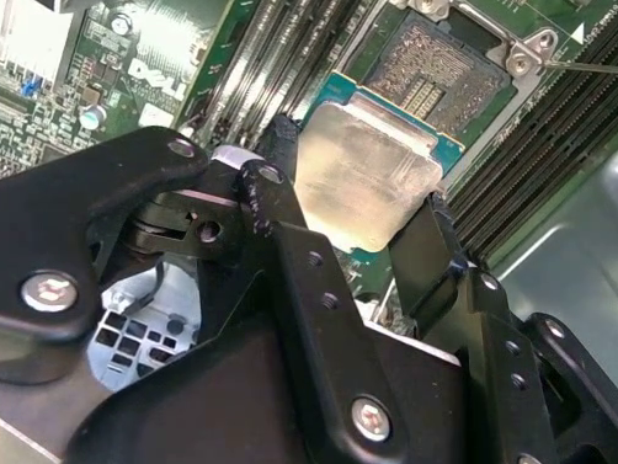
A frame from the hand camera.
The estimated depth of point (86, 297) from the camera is 0.064m.
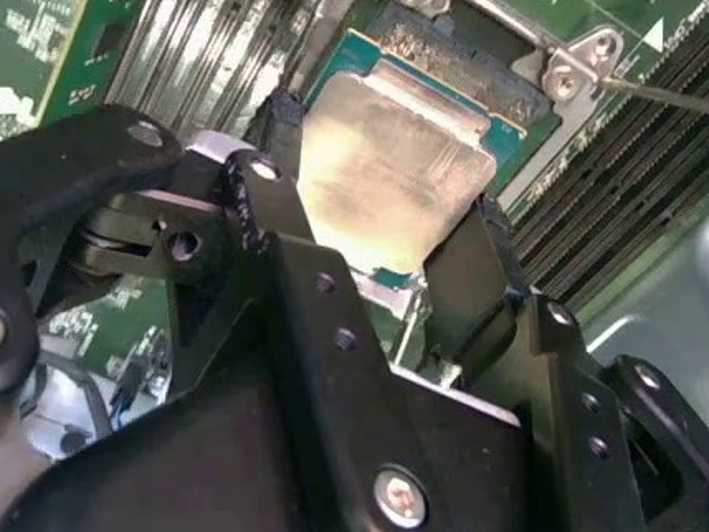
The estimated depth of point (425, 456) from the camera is 0.070m.
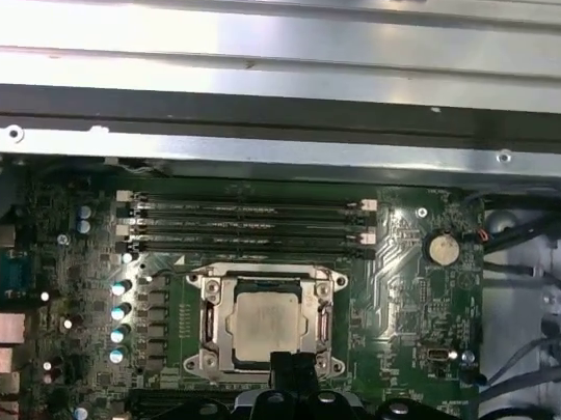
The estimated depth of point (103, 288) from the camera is 0.253m.
